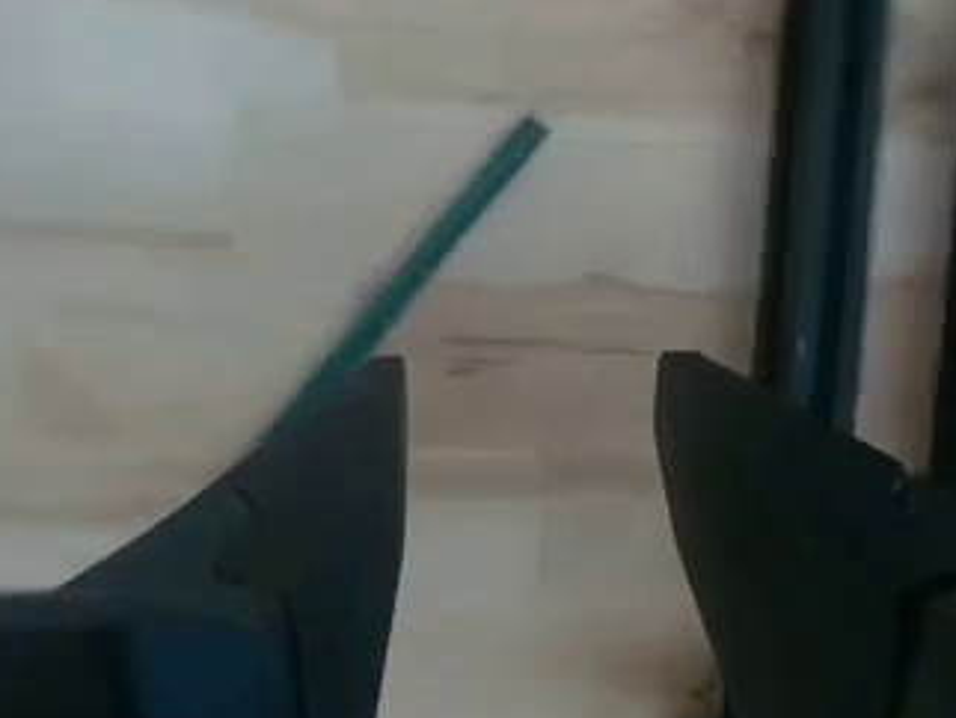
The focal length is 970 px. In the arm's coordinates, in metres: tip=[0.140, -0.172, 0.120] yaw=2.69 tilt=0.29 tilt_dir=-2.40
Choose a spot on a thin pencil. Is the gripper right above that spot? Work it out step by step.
Thin pencil: at (440, 244)
Where the gripper would land: (422, 246)
Error right in the picture ≈ 0.004 m
Error up in the picture ≈ 0.000 m
Picture right, in the arm's axes = (cos(yaw), sin(yaw)) = (cos(2.69), sin(2.69)) = (-0.900, 0.436)
Picture up, in the arm's axes = (-sin(yaw), cos(yaw)) = (-0.436, -0.900)
Move = error right * picture right + error up * picture up = 0.004 * (-0.900, 0.436) + 0.000 * (-0.436, -0.900) = (-0.004, 0.002) m
Goal = tip + move = (0.140, -0.172) + (-0.004, 0.002) = (0.136, -0.170) m
Distance to move = sqrt((-0.004)^2 + 0.002^2) = 0.004 m
Lined up (within 0.02 m)? 0.004 < 0.02, so yes
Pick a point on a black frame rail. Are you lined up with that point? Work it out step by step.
Black frame rail: at (841, 69)
Where the gripper would land: (422, 246)
Error right in the picture ≈ 0.107 m
Error up in the picture ≈ 0.045 m
Picture right, in the arm's axes = (cos(yaw), sin(yaw)) = (cos(2.69), sin(2.69)) = (-0.900, 0.436)
Picture up, in the arm's axes = (-sin(yaw), cos(yaw)) = (-0.436, -0.900)
Move = error right * picture right + error up * picture up = 0.107 * (-0.900, 0.436) + 0.045 * (-0.436, -0.900) = (-0.116, 0.006) m
Goal = tip + move = (0.140, -0.172) + (-0.116, 0.006) = (0.024, -0.166) m
Distance to move = sqrt((-0.116)^2 + 0.006^2) = 0.116 m
Lined up (within 0.02 m)? 0.116 >= 0.02, so no
